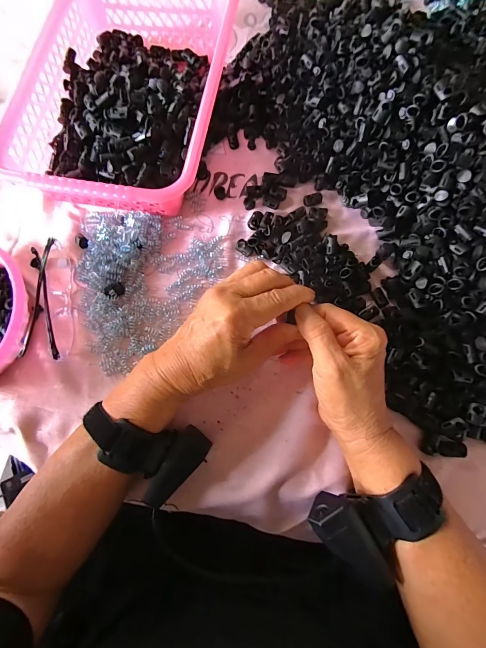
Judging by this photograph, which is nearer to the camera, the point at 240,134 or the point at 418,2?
the point at 240,134

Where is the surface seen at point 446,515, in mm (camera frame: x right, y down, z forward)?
(145, 138, 233)

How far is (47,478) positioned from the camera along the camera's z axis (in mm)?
241

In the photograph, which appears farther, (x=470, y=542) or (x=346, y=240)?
(x=346, y=240)

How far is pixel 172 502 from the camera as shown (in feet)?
0.992

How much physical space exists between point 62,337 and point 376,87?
0.418 m

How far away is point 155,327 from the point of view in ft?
1.068

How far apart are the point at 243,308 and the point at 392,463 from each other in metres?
0.161

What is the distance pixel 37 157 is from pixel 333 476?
18.31 inches

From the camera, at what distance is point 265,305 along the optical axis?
238 millimetres

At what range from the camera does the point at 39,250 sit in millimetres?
336

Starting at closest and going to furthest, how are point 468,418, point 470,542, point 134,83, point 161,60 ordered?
point 470,542 < point 468,418 < point 134,83 < point 161,60

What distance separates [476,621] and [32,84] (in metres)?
0.618

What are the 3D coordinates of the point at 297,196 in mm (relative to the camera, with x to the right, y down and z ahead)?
(62, -149, 366)

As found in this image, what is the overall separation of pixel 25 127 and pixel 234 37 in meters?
0.310

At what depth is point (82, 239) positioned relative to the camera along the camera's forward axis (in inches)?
13.19

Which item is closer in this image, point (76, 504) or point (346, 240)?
point (76, 504)

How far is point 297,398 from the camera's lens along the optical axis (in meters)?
0.306

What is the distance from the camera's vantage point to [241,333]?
0.232 m

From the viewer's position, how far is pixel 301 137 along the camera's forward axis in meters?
0.374

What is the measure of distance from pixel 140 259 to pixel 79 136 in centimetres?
15.0

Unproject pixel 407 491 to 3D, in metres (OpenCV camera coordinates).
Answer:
(0.118, 0.122, 0.234)

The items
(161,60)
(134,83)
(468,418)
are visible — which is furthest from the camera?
(161,60)
